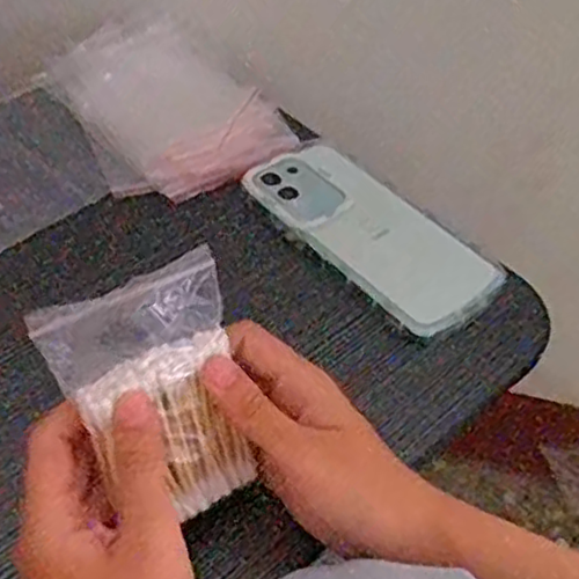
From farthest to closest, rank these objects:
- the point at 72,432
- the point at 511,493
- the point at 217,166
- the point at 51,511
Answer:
the point at 511,493, the point at 217,166, the point at 72,432, the point at 51,511

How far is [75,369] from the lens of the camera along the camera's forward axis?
11.91 inches

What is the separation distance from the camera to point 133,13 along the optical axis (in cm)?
56.5

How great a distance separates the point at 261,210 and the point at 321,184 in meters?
0.04

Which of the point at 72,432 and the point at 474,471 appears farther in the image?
the point at 474,471

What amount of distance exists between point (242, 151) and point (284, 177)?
35 mm

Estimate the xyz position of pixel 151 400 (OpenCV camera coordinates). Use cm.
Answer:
(-5.4, 4.4, 30.3)

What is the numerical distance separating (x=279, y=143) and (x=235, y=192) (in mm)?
53

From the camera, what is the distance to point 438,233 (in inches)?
18.48

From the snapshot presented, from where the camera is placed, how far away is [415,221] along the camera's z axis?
47.5 centimetres

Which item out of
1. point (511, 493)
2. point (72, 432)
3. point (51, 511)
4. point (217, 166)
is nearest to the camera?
point (51, 511)

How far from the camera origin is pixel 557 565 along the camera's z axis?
299 mm

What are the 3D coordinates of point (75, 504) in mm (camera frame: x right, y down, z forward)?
(-79, 80, 285)

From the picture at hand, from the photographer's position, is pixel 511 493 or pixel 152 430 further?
pixel 511 493

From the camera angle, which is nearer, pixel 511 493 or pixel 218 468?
pixel 218 468

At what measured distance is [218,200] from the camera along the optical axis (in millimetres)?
485

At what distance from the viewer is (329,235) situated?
46.2 cm

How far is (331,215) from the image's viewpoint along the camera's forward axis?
1.555ft

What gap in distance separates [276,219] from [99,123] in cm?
14.2

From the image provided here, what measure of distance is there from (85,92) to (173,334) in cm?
27.4

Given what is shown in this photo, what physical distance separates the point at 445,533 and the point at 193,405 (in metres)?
0.12

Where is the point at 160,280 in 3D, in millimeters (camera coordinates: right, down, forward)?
(-53, -4, 318)

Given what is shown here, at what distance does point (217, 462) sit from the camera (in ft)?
1.09
